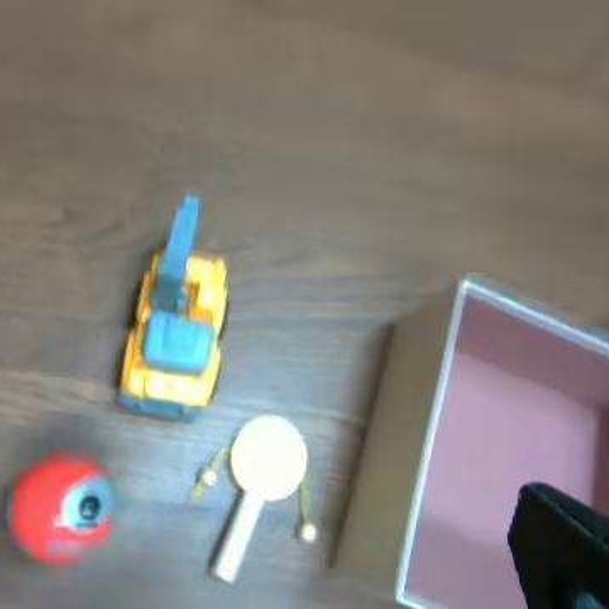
Question: If this photo were rotated 180 degrees, which side of the red ball would the pale yellow disc toy be on: right or left?
Answer: Left.

Question: To move the view from the red ball over to the pale yellow disc toy, should the frame pan right or left?
Answer: Right.

Question: If you ran np.flipud on the photo, which side would the container at (518, 405) appear on, right or left?
Answer: Right.

